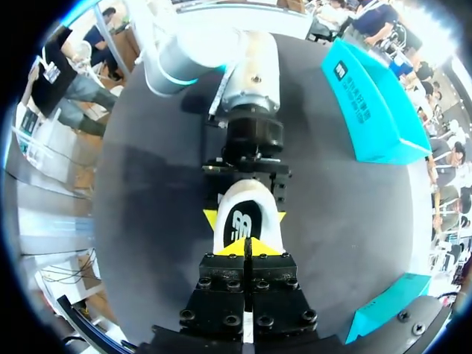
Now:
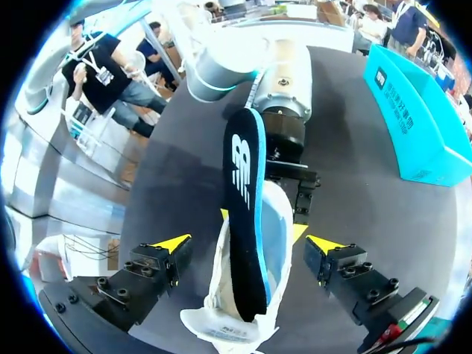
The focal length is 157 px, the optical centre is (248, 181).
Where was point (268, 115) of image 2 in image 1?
[254, 121]
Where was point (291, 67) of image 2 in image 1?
[260, 61]
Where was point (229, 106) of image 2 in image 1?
[187, 97]
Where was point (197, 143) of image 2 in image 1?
[158, 141]
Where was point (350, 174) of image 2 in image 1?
[312, 161]
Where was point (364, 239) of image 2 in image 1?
[330, 215]
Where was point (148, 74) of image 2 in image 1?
[92, 65]
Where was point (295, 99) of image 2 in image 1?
[268, 97]
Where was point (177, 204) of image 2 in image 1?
[150, 210]
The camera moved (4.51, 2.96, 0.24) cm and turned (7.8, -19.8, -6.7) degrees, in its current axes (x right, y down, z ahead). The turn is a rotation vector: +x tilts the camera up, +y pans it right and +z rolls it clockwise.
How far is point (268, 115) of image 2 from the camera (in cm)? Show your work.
In image 1: (254, 121)
Lens distortion: too large to triangulate
Depth ≈ 14.9 cm
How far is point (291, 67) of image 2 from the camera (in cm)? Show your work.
In image 1: (260, 61)
Lens distortion: too large to triangulate
Depth ≈ 19.7 cm
